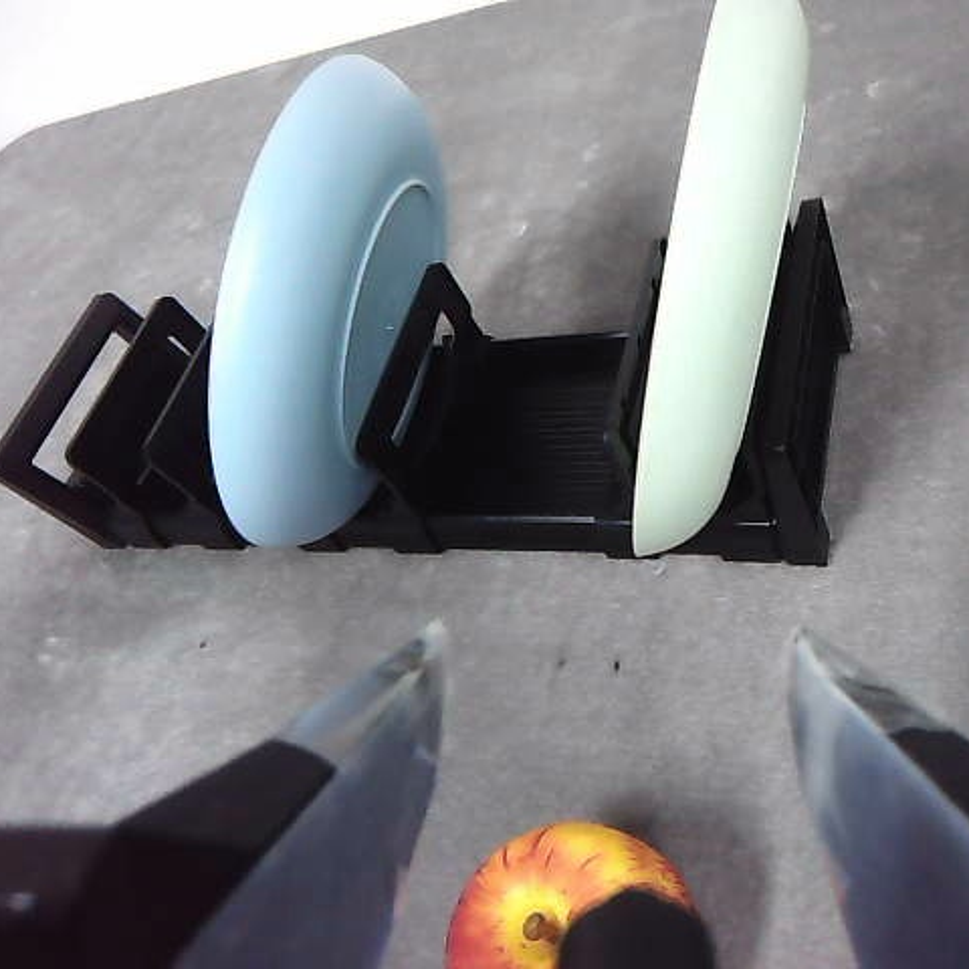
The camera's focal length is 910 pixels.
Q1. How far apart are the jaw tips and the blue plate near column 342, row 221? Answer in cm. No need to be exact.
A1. 22

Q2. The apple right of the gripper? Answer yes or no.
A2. No.

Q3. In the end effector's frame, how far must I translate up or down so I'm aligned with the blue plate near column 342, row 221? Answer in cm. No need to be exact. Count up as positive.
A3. 4

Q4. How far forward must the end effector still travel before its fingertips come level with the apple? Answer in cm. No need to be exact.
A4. 9

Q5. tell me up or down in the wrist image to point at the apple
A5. down

